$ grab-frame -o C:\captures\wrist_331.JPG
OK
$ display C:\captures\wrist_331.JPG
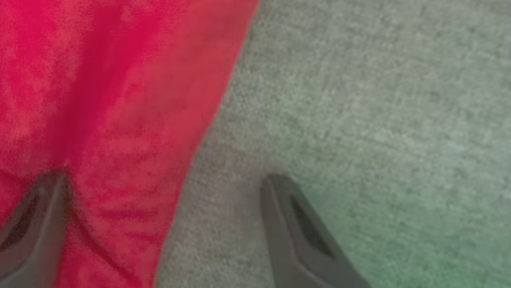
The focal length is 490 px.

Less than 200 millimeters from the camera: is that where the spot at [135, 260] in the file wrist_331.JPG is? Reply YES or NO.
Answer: YES
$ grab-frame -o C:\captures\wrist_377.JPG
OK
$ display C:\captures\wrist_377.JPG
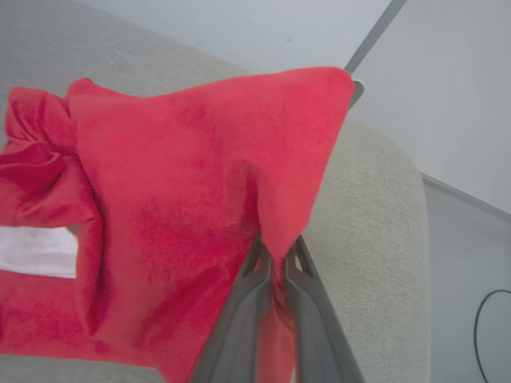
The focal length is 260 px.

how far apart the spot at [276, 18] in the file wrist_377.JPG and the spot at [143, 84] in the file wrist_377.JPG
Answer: 259 millimeters
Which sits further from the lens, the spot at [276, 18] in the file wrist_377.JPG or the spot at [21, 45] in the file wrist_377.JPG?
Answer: The spot at [276, 18] in the file wrist_377.JPG
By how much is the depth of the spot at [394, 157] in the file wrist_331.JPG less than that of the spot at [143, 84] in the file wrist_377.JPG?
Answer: 152 millimeters
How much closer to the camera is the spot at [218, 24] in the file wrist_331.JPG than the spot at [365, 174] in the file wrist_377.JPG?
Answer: 195 millimeters
